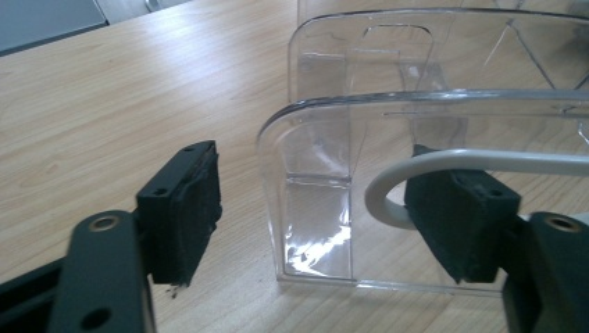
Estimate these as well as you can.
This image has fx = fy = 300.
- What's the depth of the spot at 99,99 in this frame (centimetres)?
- 28.7 centimetres.
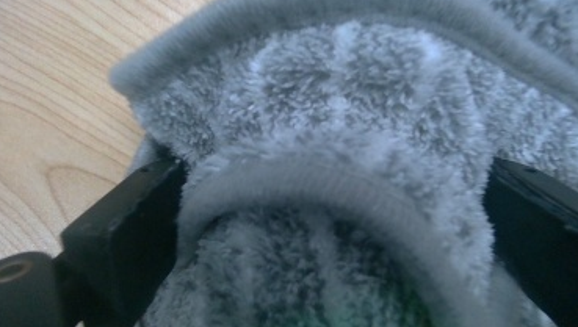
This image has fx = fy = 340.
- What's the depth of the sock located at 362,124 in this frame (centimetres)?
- 7.1 centimetres.
